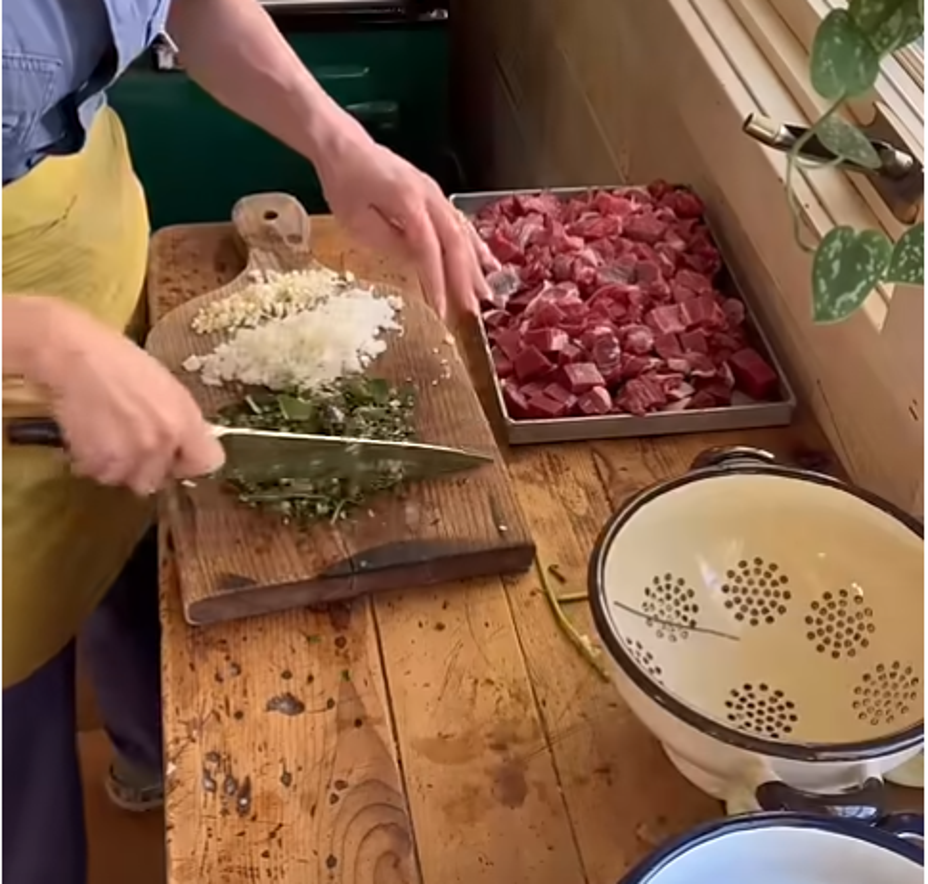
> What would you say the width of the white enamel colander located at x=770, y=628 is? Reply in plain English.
Somewhere near 0.9 feet.
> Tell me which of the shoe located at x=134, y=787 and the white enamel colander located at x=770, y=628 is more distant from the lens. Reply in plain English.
I think the shoe.
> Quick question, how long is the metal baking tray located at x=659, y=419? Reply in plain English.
It's about 1.2 feet long.
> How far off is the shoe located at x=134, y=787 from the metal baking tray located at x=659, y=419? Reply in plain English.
About 3.4 feet, straight-line.
